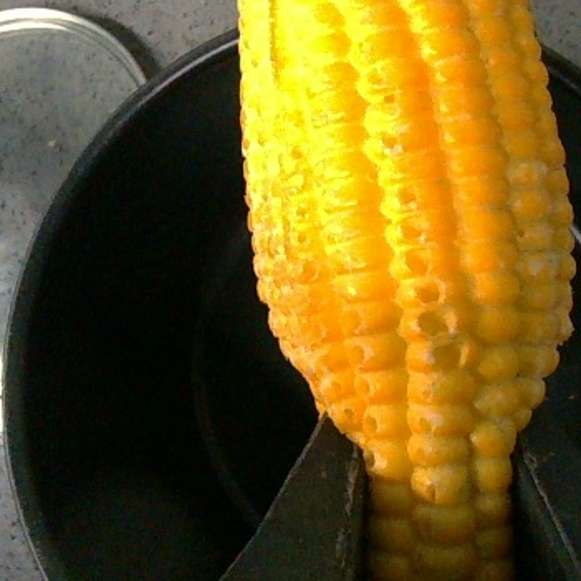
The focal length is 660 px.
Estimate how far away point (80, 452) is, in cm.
17.9
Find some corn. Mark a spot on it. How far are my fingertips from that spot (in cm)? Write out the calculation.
Where the fingertips would meet: pixel (426, 392), depth: about 10.0 cm
Corn: pixel (401, 171), depth: about 8.0 cm
Forward = object depth - fingertip depth = 8.0 - 10.0 = -2.0 cm
Right of the fingertips: about -0.5 cm
Down from the fingertips: about -3.1 cm
Distance = sqrt(forward^2 + right^2 + down^2) = sqrt((-2.0)^2 + (-0.5)^2 + (-3.1)^2) = 3.7 cm
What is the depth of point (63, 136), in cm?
27.9
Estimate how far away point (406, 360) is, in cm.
7.8
